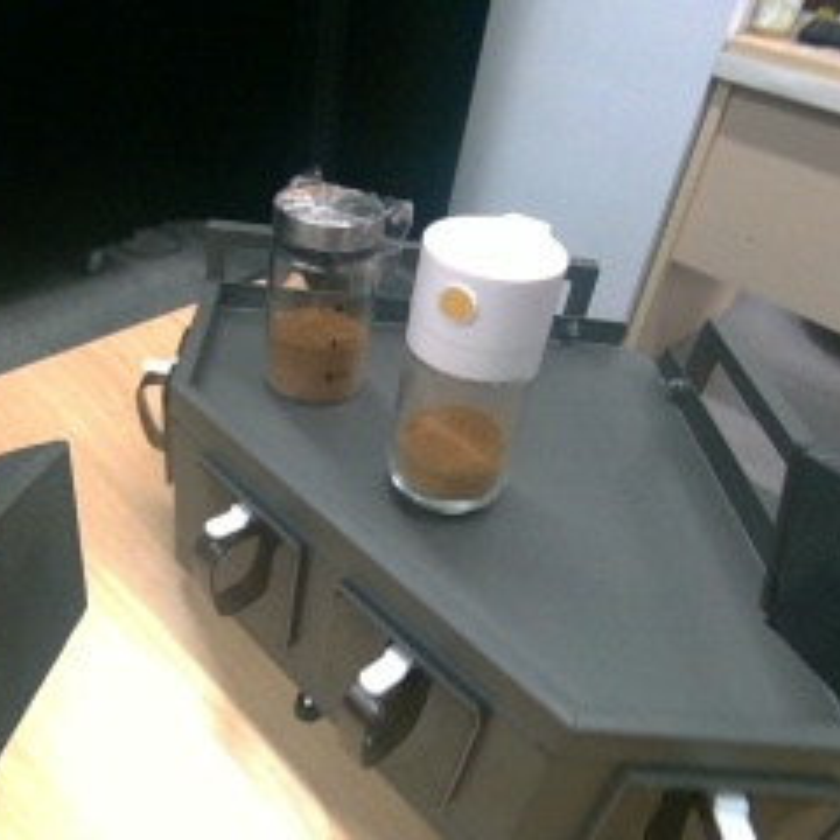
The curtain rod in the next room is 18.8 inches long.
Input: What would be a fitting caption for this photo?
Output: Two clear containers of brown powder stand on a dark grey stand.
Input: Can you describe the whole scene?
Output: Two clear containers partly filled with brown powder stand on a dark grey surface with raised edges and black handles on its sides. The unit rests on a light wooden tabletop, with a pale panel and a very dark area behind it.
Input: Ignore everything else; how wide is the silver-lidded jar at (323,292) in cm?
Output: 5.8 cm
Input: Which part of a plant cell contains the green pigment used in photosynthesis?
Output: The chloroplasts contain the green pigment chlorophyll.
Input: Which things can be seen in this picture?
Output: Two containers of brown powder, a dark grey stand with handles, a wooden tabletop
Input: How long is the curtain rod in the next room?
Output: The curtain rod in the next room is 18.8 inches long.
